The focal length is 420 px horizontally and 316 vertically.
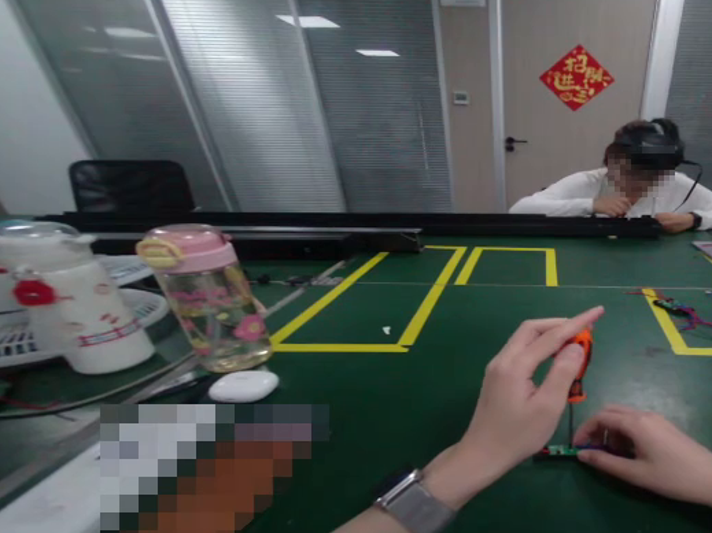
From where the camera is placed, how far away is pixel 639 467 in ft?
0.81

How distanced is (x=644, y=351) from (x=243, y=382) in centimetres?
47.0

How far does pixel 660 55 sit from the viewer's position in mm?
2188

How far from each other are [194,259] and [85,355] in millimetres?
222

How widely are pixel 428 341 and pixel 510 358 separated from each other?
0.32 m

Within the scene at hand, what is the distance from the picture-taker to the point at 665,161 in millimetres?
920

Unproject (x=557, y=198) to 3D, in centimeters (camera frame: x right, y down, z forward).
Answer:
(57.3, -28.3, 117.4)

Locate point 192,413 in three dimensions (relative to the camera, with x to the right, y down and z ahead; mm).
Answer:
(-145, 192, 505)

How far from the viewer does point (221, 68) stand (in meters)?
3.75

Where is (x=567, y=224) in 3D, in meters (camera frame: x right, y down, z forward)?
(0.559, -0.167, 1.077)

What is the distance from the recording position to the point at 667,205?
1.11 metres

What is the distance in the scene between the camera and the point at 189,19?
141.89 inches

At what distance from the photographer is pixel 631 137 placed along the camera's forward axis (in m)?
0.97

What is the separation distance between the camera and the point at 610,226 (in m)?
1.02

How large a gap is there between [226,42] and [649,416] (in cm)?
409.0

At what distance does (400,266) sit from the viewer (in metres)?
0.94
